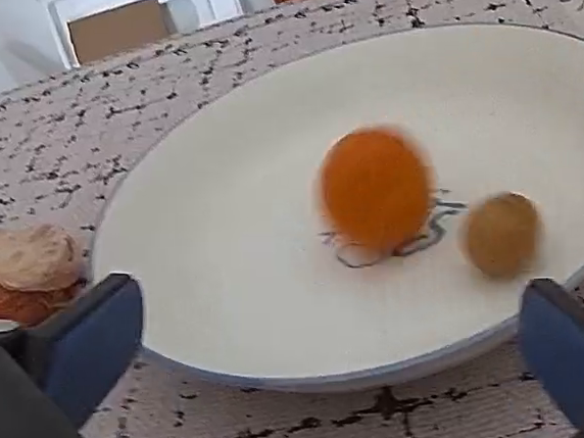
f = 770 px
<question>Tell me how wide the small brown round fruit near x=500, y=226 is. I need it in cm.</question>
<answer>2.5 cm.</answer>
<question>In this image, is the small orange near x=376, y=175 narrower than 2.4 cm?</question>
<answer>No.</answer>
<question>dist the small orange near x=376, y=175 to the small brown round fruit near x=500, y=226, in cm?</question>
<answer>5.0 cm.</answer>
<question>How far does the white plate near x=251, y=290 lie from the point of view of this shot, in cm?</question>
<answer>27.3 cm.</answer>
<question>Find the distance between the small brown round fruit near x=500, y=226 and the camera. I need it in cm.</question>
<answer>23.5 cm.</answer>
